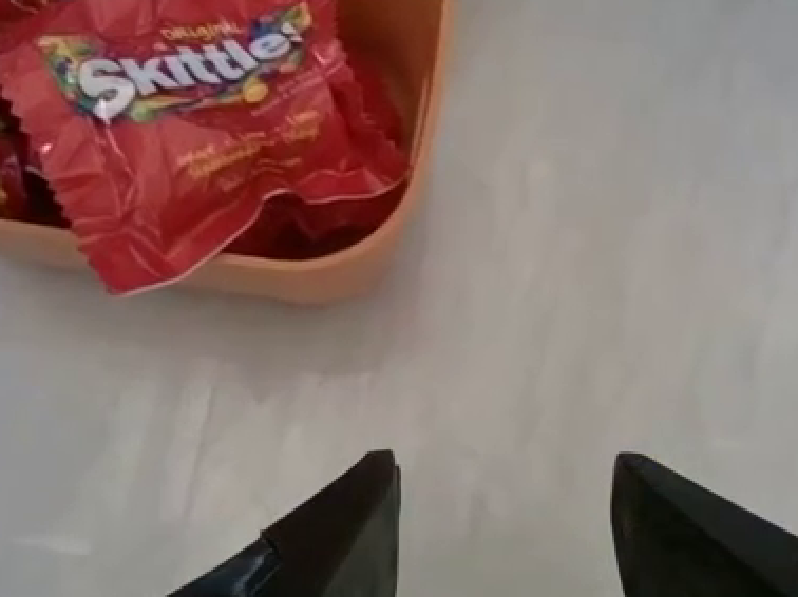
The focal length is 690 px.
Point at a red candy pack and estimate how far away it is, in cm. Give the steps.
Position in the image: (178, 87)
Opposite edges: (42, 172), (341, 49)
Span in the image = sqrt((341 - 42)**2 + (172 - 49)**2) = 323 px
Actual span ~ 7.3 cm
Distance = focal length * actual span / span in the image = 690 * 7.3 / 323 = 15.6 cm
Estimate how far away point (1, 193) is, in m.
0.166
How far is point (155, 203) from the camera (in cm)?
14.8
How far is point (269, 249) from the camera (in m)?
0.171
